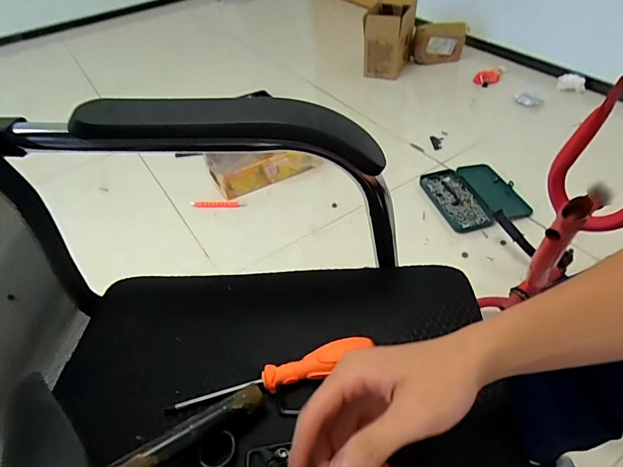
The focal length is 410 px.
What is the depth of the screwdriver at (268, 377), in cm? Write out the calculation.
Edges: (168, 410), (370, 339)
Physical span parallel to the image plane ≈ 19.6 cm
Apparent span = √((370 − 168)² + (410 − 339)²) = 214 px
Distance = focal length × physical span ÷ apparent span = 410 × 19.6 ÷ 214 = 37.6 cm
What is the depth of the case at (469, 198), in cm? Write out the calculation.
Edges: (419, 178), (532, 212)
Physical span parallel to the image plane ≈ 34.4 cm
Apparent span = √((532 − 419)² + (212 − 178)²) = 118 px
Distance = focal length × physical span ÷ apparent span = 410 × 34.4 ÷ 118 = 119.5 cm
